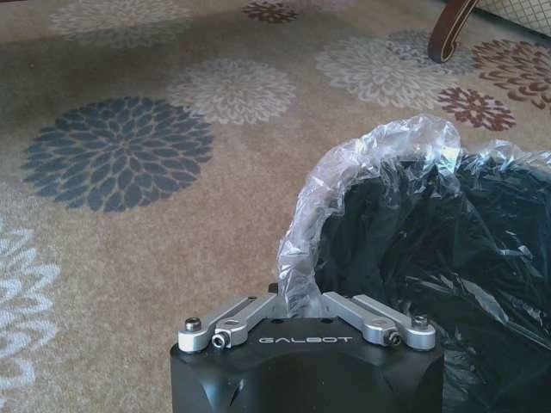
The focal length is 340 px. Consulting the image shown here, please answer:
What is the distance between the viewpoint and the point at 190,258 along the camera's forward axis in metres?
0.560

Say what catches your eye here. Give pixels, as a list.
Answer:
- thin clear liner bag (379,147)
- bin (482,258)

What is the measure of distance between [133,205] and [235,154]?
0.773 ft

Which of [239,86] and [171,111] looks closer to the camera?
[171,111]

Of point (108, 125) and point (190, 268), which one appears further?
point (108, 125)

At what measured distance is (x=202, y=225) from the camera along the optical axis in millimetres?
606

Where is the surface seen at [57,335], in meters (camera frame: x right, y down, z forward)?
(-0.302, 0.170, 0.461)

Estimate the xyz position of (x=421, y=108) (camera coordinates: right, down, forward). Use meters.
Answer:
(0.396, -0.282, 0.929)

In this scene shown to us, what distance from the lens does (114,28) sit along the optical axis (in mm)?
1079

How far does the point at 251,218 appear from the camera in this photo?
2.053 feet

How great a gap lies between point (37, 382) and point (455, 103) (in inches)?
43.63

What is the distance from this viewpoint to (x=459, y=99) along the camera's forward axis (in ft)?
3.242

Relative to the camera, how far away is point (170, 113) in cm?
81.3

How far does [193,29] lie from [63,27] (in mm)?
398

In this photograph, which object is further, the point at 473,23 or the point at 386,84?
the point at 473,23

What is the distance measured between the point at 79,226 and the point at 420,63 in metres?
1.105

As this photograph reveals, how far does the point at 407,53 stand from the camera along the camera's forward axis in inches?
45.64

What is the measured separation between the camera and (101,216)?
598mm
